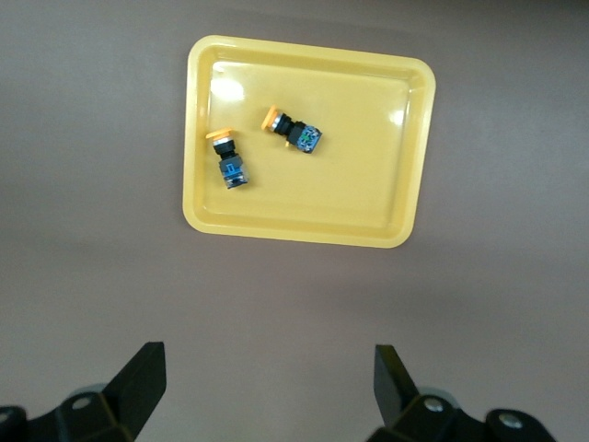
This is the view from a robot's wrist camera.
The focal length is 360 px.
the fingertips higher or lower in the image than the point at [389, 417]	higher
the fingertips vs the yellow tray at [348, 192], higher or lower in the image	lower
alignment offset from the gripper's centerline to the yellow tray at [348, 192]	9.2 cm to the right and 6.0 cm up
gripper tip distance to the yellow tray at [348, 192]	39.7 cm
